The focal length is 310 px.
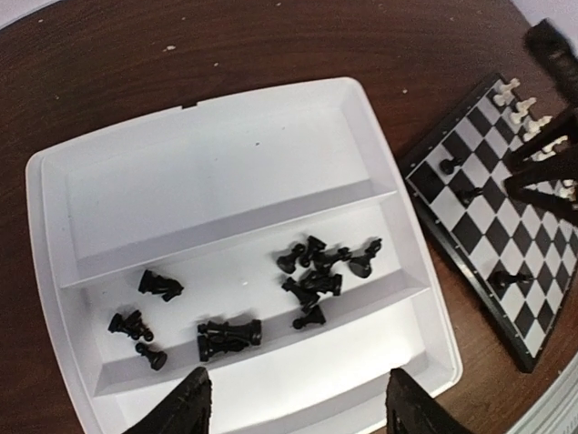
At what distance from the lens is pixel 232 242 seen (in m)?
0.218

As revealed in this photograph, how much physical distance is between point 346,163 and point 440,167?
0.093 meters

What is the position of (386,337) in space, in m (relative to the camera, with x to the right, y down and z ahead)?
(0.081, 0.099, 0.232)

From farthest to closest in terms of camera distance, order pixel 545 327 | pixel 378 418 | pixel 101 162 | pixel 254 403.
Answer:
pixel 545 327 → pixel 101 162 → pixel 254 403 → pixel 378 418

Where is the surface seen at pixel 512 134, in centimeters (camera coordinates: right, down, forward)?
(27.8, -10.6, 30.3)

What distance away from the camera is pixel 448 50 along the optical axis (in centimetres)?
33.9

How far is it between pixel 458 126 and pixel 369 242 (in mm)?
168

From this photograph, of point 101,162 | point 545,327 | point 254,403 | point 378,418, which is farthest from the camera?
point 545,327

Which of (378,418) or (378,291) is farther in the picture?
(378,291)

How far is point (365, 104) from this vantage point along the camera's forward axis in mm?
237

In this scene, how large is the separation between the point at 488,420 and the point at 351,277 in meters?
0.238

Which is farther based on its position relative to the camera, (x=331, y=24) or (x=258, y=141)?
(x=331, y=24)

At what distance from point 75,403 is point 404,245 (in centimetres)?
27.6

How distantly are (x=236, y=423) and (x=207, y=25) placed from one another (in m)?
0.375

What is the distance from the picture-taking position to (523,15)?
0.453 meters

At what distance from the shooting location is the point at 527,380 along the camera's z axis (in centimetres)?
25.1

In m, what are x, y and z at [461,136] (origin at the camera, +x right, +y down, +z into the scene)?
(0.182, -0.087, 0.282)

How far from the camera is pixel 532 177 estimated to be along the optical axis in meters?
0.173

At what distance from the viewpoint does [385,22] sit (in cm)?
32.7

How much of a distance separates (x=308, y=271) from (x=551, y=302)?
0.303 meters

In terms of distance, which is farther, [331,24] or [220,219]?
[331,24]

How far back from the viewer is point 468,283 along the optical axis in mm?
255

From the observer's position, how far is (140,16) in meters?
0.270
